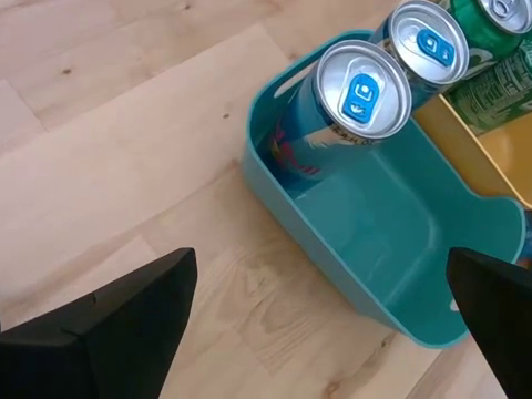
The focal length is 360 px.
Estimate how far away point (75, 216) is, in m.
0.246
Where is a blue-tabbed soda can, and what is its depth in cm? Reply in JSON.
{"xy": [347, 111], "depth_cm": 17.3}
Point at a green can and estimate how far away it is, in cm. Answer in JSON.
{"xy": [495, 21], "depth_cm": 24.0}
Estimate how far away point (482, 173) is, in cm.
28.9
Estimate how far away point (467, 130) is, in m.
0.278
